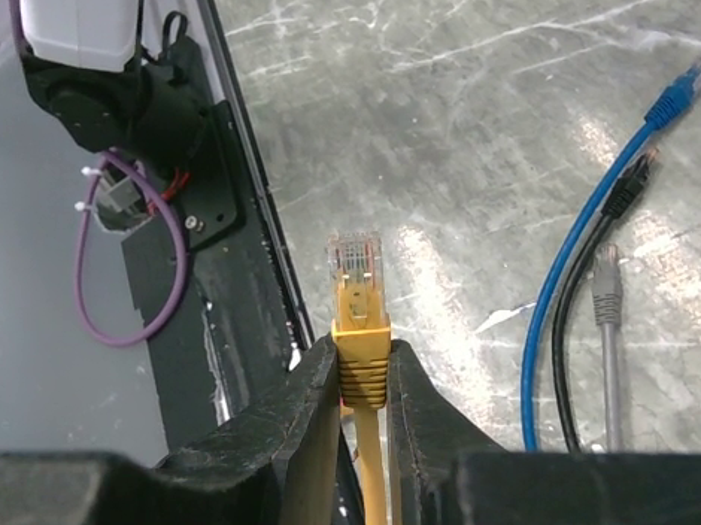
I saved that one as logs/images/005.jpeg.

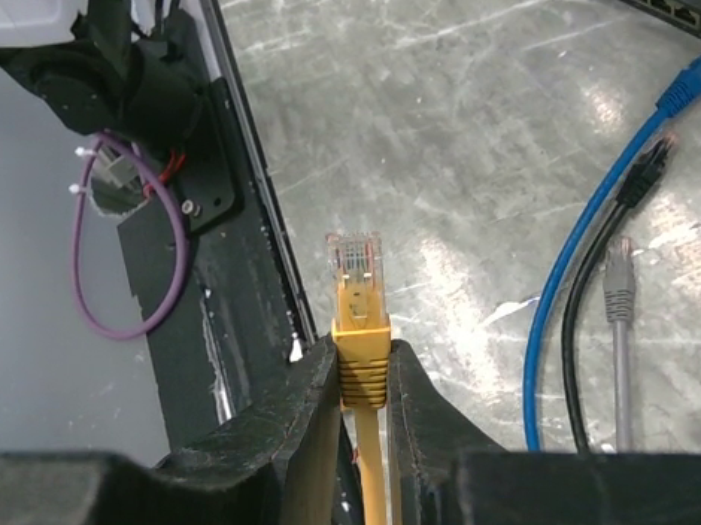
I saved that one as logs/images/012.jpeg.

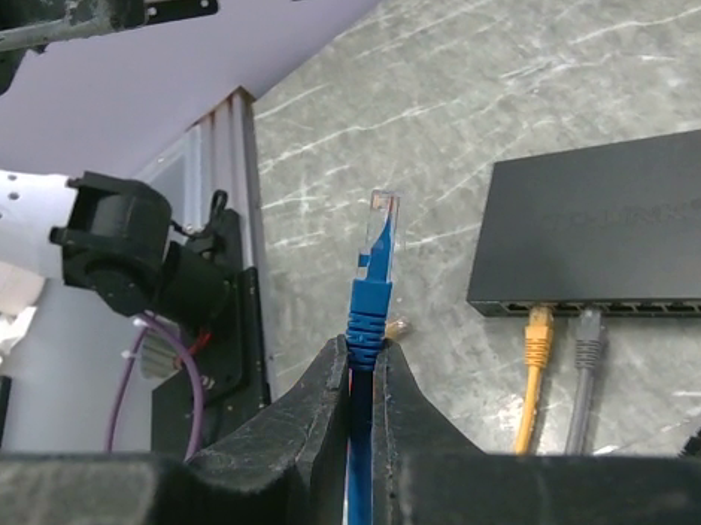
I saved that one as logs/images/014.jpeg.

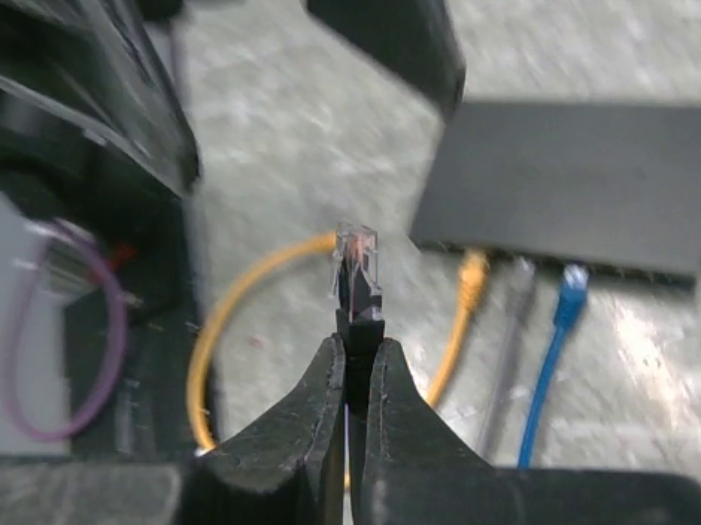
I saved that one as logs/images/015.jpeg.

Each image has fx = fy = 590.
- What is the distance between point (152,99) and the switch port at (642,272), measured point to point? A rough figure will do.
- 10 in
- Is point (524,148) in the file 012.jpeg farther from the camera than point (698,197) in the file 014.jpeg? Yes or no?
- Yes
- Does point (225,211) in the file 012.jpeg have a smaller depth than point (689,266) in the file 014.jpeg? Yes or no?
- No
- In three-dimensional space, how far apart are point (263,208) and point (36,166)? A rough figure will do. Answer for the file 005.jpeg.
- 11 in
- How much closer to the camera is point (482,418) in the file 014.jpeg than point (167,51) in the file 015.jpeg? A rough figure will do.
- 10 in
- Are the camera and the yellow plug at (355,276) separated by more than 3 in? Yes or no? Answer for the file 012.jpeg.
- Yes
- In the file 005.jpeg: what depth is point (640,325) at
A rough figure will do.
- 11 in
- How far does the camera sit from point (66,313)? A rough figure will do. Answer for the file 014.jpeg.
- 28 in
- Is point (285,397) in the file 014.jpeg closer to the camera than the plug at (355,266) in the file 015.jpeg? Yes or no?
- Yes
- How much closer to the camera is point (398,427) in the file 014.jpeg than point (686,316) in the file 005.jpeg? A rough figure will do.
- 8 in
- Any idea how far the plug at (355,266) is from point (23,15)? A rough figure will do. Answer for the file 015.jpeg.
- 4 in
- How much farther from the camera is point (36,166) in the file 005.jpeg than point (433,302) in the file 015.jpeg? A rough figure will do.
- 9 in
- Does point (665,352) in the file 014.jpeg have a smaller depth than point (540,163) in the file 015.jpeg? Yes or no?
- Yes
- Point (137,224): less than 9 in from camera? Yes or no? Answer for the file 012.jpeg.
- No
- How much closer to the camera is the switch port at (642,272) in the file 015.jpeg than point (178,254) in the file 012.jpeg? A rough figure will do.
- 5 in
